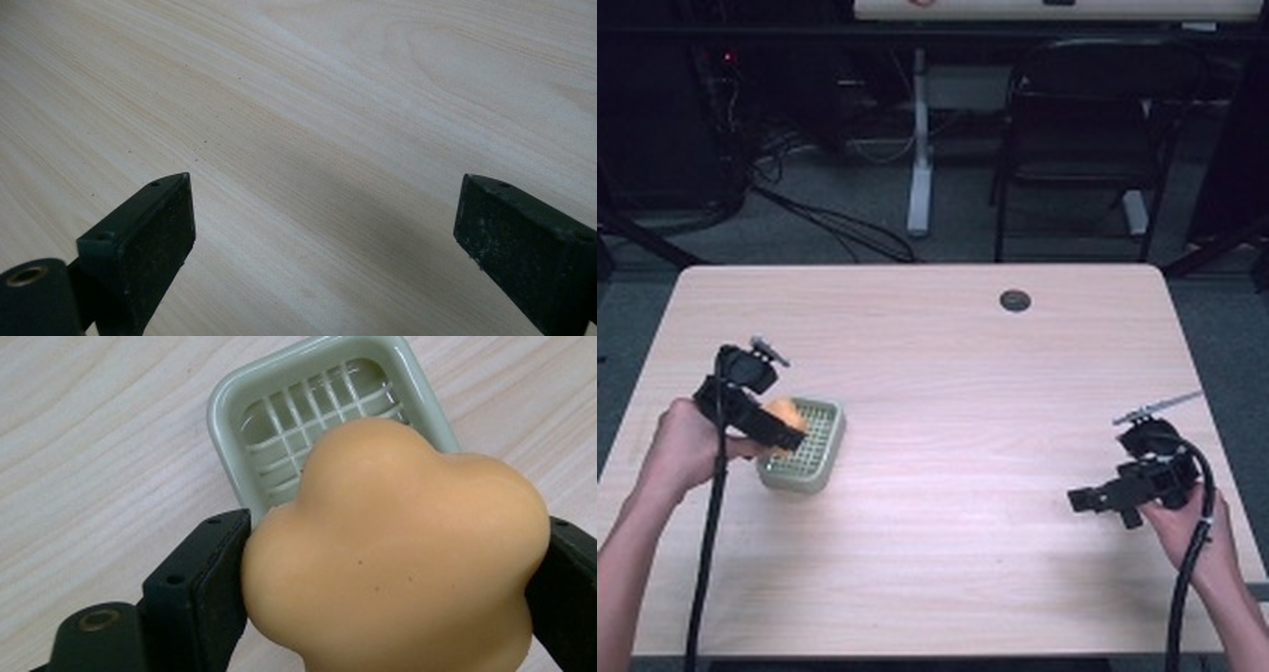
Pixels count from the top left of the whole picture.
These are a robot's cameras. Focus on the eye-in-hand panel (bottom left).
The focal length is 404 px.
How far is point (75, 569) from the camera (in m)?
0.178
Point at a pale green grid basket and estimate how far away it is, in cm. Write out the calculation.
Position in the image: (231, 403)
Opposite edges: (222, 459), (426, 376)
Size in the image = √((426 - 222)² + (459 - 376)²) = 220 px
Actual size ≈ 8.6 cm
Distance from the camera = focal length × actual size / size in the image = 404 × 8.6 / 220 = 15.8 cm
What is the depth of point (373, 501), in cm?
7.4
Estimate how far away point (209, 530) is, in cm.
8.8
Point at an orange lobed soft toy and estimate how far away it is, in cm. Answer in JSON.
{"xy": [393, 566], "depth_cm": 7.7}
